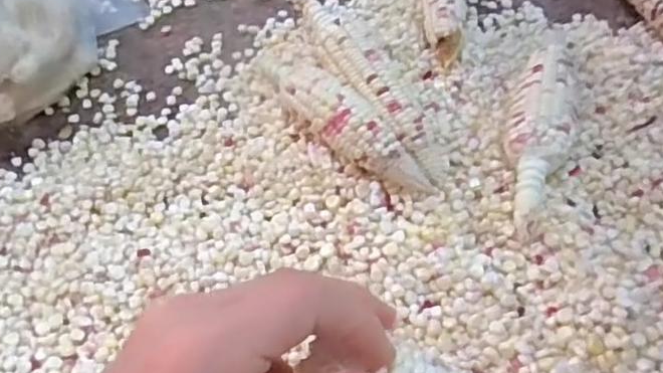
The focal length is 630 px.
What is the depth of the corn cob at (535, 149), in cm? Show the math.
Endpoints: (537, 49), (537, 214)
Real span ~ 13.1 cm
Apparent span = 214 - 49 = 165 px
Depth = focal length * real span / apparent span = 630 * 13.1 / 165 = 50.0 cm
